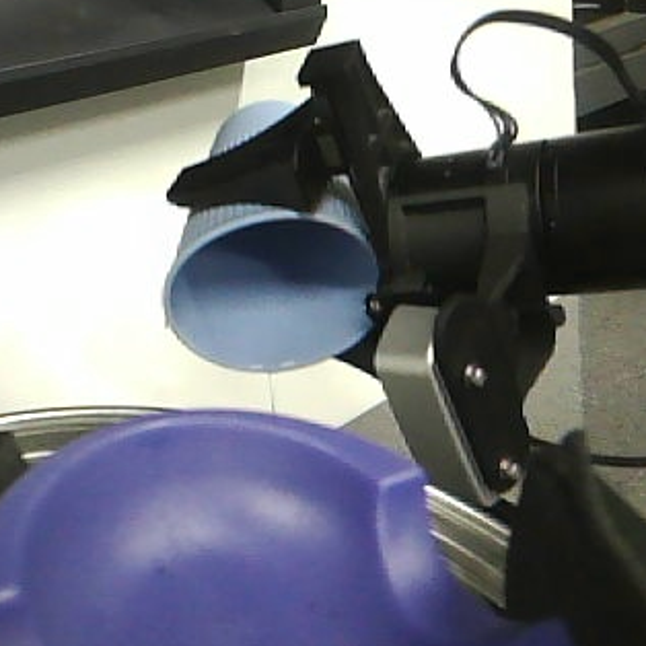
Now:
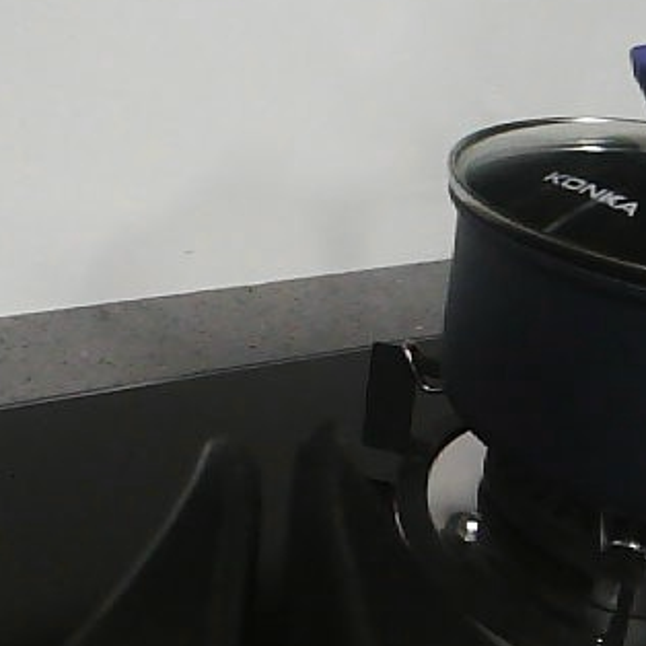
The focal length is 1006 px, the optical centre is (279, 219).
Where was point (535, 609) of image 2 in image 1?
out of view
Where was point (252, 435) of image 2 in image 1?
out of view
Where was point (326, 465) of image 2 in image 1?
on the gripper
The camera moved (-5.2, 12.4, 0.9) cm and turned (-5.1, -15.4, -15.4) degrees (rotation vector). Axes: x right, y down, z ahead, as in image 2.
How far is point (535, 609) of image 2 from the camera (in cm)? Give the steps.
In image 1: out of view, so can't triangulate
Depth by eye ≈ 35.2 cm
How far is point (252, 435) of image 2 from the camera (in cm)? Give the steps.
In image 1: out of view, so can't triangulate
Depth by eye ≈ 45.6 cm
